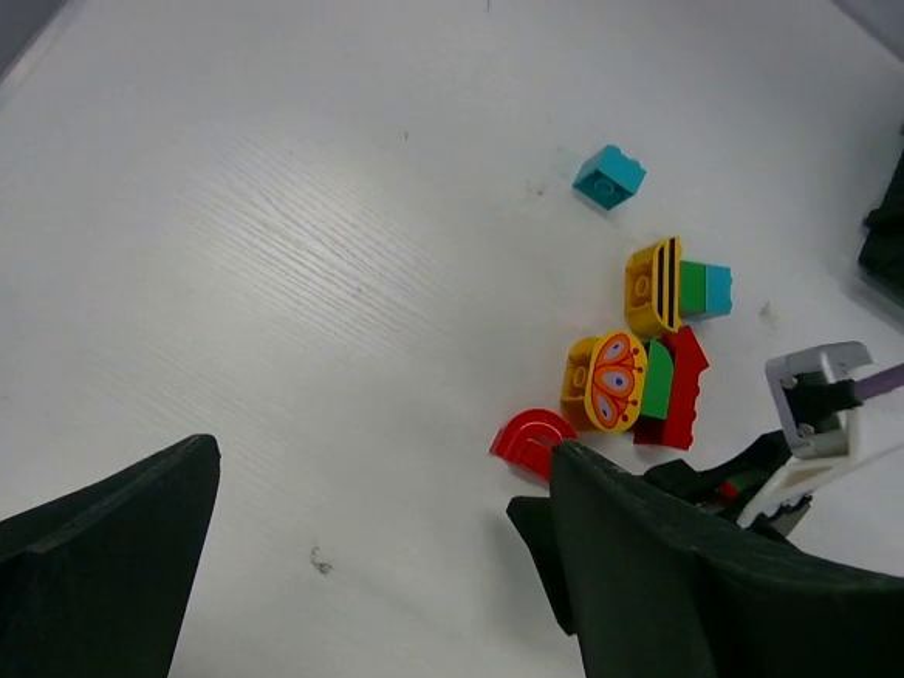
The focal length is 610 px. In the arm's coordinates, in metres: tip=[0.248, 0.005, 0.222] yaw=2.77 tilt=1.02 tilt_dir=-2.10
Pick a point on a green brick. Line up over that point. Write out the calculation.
Green brick: pixel (692, 271)
Going straight down, the gripper lands at: (301, 450)
Offset right in the image ≈ 0.242 m
Offset up in the image ≈ 0.116 m
Image right, in the arm's axes = (cos(yaw), sin(yaw)) = (cos(2.77), sin(2.77)) = (-0.932, 0.363)
Image up, in the arm's axes = (-sin(yaw), cos(yaw)) = (-0.363, -0.932)
Move = offset right · image right + offset up · image up = 0.242 · (-0.932, 0.363) + 0.116 · (-0.363, -0.932) = (-0.268, -0.020) m
Target = tip + move = (0.248, 0.005) + (-0.268, -0.020) = (-0.020, -0.015) m
Length of the move = √((-0.268)² + (-0.020)²) = 0.269 m
Already lined up (within 0.02 m)? 0.269 ≥ 0.02, so no
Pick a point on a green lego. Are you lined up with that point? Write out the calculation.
Green lego: pixel (661, 364)
Going straight down, the gripper lands at: (301, 450)
Offset right in the image ≈ 0.217 m
Offset up in the image ≈ 0.055 m
Image right, in the arm's axes = (cos(yaw), sin(yaw)) = (cos(2.77), sin(2.77)) = (-0.932, 0.363)
Image up, in the arm's axes = (-sin(yaw), cos(yaw)) = (-0.363, -0.932)
Move = offset right · image right + offset up · image up = 0.217 · (-0.932, 0.363) + 0.055 · (-0.363, -0.932) = (-0.222, 0.028) m
Target = tip + move = (0.248, 0.005) + (-0.222, 0.028) = (0.026, 0.033) m
Length of the move = √((-0.222)² + 0.028²) = 0.224 m
Lined up (within 0.02 m)? 0.224 ≥ 0.02, so no
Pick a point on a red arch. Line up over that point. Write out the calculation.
Red arch: pixel (527, 440)
Going straight down, the gripper lands at: (301, 450)
Offset right in the image ≈ 0.135 m
Offset up in the image ≈ 0.008 m
Image right, in the arm's axes = (cos(yaw), sin(yaw)) = (cos(2.77), sin(2.77)) = (-0.932, 0.363)
Image up, in the arm's axes = (-sin(yaw), cos(yaw)) = (-0.363, -0.932)
Move = offset right · image right + offset up · image up = 0.135 · (-0.932, 0.363) + 0.008 · (-0.363, -0.932) = (-0.129, 0.042) m
Target = tip + move = (0.248, 0.005) + (-0.129, 0.042) = (0.119, 0.047) m
Length of the move = √((-0.129)² + 0.042²) = 0.136 m
Already lined up (within 0.02 m)? 0.136 ≥ 0.02, so no
